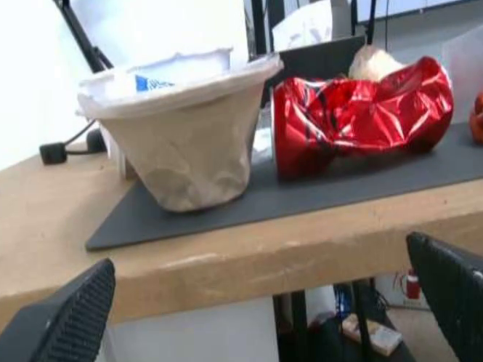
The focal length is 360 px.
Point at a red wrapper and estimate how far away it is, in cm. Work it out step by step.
Position in the image: (341, 116)
Edge pixels: (274, 130), (453, 102)
Size in pixels = sqrt((453 - 274)**2 + (130 - 102)**2) = 181 px
Real size ~ 12.3 cm
Distance from the camera = focal length * real size / size in pixels = 360 * 12.3 / 181 = 24.5 cm
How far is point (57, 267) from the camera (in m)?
0.209
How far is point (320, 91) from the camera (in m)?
0.262
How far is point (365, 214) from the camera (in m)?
0.194
